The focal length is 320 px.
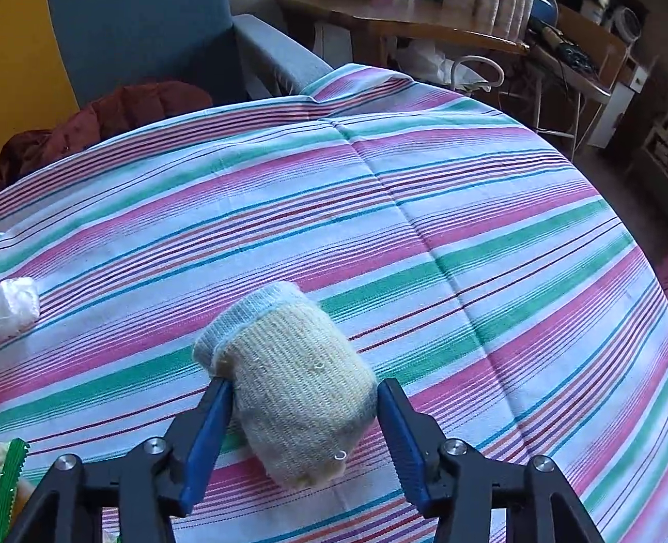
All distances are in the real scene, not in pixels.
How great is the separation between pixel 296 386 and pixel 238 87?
2.371 ft

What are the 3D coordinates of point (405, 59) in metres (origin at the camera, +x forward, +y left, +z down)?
(0.610, -0.177, -0.496)

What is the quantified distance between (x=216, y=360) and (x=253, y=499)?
0.066 metres

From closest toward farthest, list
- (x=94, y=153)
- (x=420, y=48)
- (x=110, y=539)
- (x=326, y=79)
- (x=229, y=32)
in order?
1. (x=110, y=539)
2. (x=94, y=153)
3. (x=326, y=79)
4. (x=229, y=32)
5. (x=420, y=48)

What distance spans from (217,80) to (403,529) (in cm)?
77.5

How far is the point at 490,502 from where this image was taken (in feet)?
0.168

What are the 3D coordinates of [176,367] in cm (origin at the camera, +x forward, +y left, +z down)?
(13.8, 7.8, 4.7)

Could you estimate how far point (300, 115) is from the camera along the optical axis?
10.80 inches

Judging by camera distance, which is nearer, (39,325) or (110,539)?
(110,539)

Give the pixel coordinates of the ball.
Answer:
(8, 314)

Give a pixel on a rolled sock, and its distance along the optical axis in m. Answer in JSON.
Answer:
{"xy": [300, 388], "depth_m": 0.102}

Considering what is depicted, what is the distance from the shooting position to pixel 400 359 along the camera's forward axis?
0.488 feet

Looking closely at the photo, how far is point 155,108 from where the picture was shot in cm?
41.4

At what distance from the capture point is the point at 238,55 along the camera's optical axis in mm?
558

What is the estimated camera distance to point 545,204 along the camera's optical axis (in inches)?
8.82

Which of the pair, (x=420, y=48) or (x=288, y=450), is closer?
(x=288, y=450)

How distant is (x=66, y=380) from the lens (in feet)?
0.410

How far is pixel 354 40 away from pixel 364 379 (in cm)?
60.6

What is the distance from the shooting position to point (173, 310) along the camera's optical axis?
15.4 centimetres
